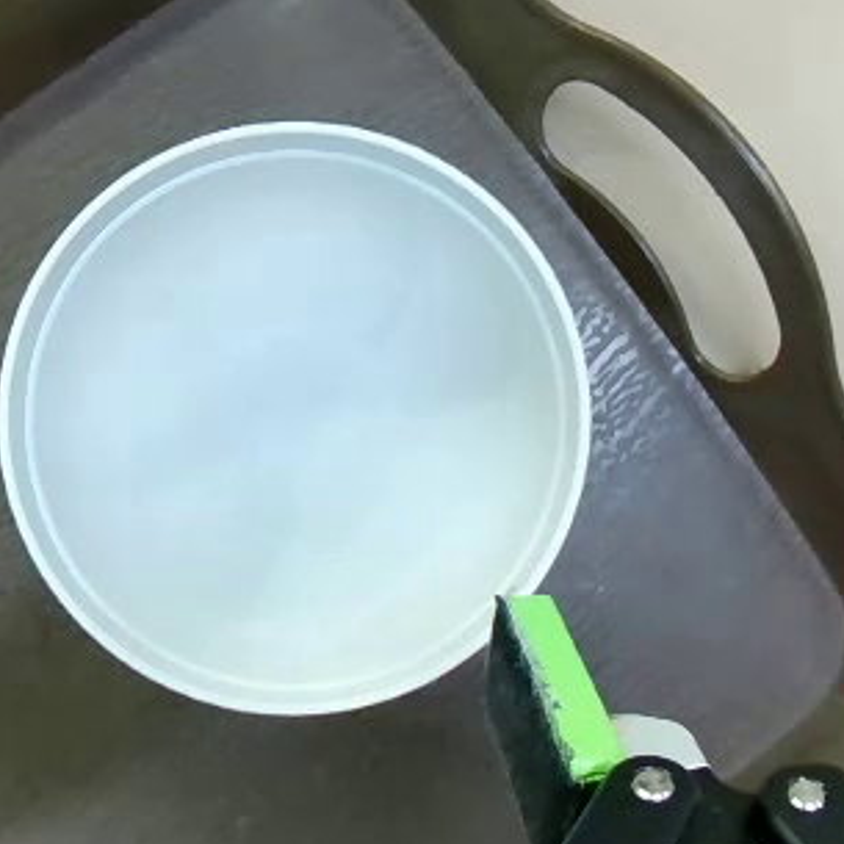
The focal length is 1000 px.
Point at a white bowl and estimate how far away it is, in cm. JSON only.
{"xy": [297, 383], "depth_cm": 23.1}
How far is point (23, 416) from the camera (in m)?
0.19
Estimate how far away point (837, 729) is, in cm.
21.7
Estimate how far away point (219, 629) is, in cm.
19.3
